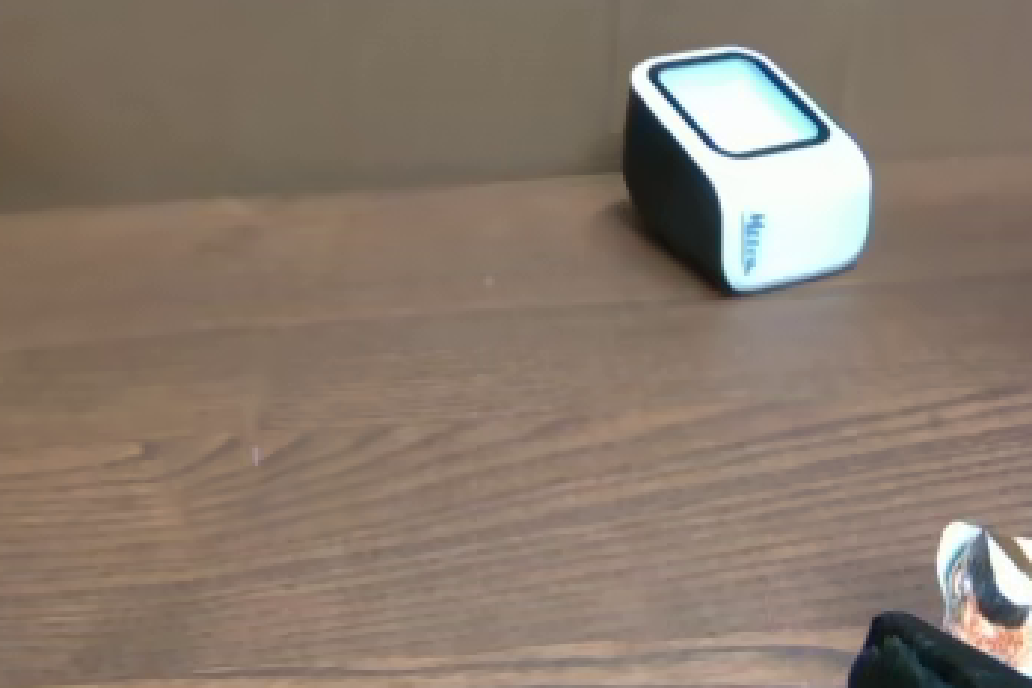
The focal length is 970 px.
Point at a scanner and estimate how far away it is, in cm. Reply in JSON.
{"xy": [751, 164], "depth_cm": 46.8}
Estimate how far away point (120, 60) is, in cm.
60.1
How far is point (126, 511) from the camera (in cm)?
36.6
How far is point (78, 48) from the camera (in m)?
0.597
